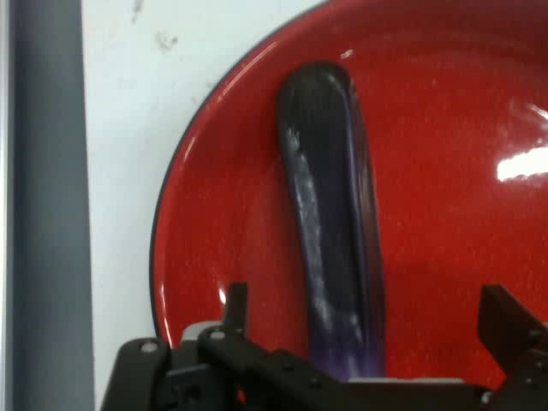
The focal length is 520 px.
<question>Less than 30 cm from the camera: is that where the red plate @ 445,129 is? Return a boolean.</question>
<answer>True</answer>
<question>Any idea how far the red plate @ 445,129 is from pixel 357,151?</question>
<answer>Measured point to point, the red plate @ 445,129 and pixel 357,151 are 5.7 cm apart.</answer>
<question>Let me know the depth of pixel 185,248.</question>
<answer>Pixel 185,248 appears at a camera distance of 24.8 cm.</answer>
